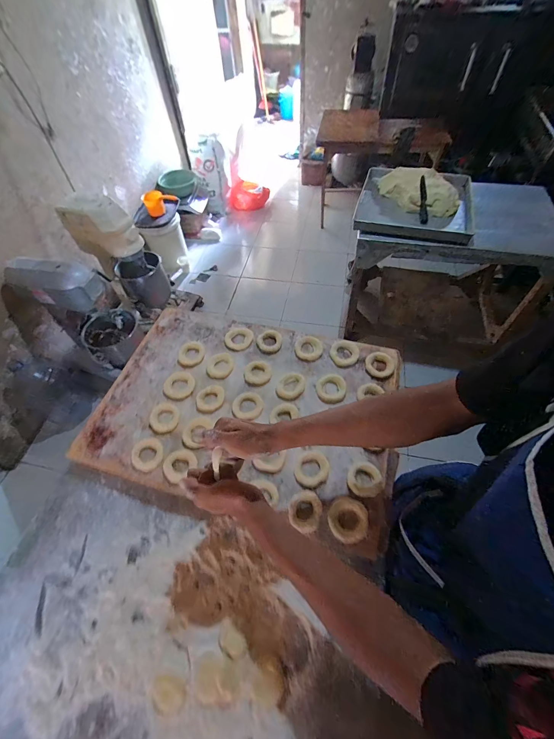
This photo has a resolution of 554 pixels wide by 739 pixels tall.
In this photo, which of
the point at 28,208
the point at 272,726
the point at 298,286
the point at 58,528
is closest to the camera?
the point at 272,726

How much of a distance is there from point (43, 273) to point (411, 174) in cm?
176.1

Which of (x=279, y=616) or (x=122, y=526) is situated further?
(x=122, y=526)

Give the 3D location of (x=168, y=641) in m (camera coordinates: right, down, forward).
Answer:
(-0.161, 0.403, 0.441)

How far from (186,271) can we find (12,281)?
43.83 inches

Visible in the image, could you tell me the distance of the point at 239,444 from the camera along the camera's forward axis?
1.290 feet

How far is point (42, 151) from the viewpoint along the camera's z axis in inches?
60.59

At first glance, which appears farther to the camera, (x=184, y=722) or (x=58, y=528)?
(x=58, y=528)

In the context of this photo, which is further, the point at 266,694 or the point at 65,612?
the point at 65,612

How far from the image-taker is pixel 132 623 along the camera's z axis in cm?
45.8

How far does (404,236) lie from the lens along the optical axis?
1.267 m

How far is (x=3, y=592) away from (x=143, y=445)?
30.7 cm

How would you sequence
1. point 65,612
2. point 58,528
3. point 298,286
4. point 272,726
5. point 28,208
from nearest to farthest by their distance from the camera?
1. point 272,726
2. point 65,612
3. point 58,528
4. point 28,208
5. point 298,286

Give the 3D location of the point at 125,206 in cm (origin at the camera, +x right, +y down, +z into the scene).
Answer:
(-109.4, -117.7, 214.3)

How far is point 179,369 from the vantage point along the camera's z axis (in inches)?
26.82

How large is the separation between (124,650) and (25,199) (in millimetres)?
1907

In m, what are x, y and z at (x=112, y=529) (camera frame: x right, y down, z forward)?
(-0.299, 0.291, 0.540)

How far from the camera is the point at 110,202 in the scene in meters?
1.470

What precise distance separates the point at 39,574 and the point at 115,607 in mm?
154

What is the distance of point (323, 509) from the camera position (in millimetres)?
513

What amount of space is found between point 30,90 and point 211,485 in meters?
2.212

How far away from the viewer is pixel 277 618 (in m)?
0.457

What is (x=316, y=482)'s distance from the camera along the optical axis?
1.738 ft
